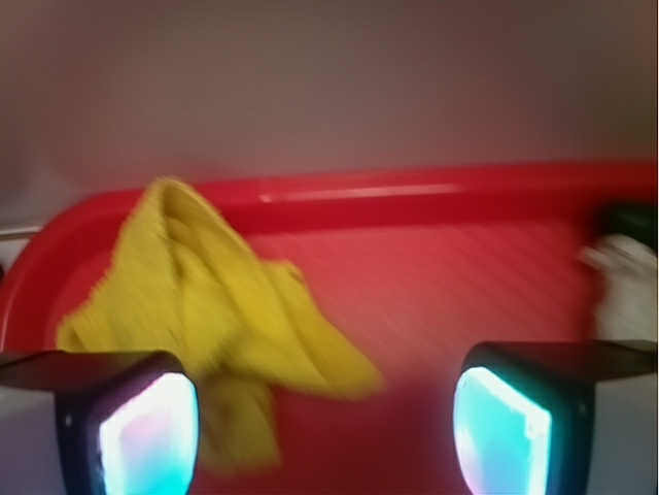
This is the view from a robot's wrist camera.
- As seen in the photo, which lies farther from the camera: the spot at (316, 450) or the spot at (285, 237)?
- The spot at (285, 237).
- Is the spot at (349, 227) nearer the camera than the spot at (266, 385) is? Write 1 for yes and 0 for no.
- 0
- Find the depth of the spot at (333, 226). Measure in cm. Roughly is fine. Spell it out.
- Seventeen centimetres.
- How far is the spot at (215, 464) from where the picture was taken, in cm? Roughly is fine. Spell it out.
- Fourteen centimetres.
- Tell me the distance from the viewpoint to the spot at (289, 294). Measure in cm. Roughly is fine. Spell it out.
- Fifteen centimetres.
- Let me check the distance from the spot at (285, 237) to the spot at (316, 450). Measure in cm. Roughly is fine. Spell it out.
- Nine centimetres.
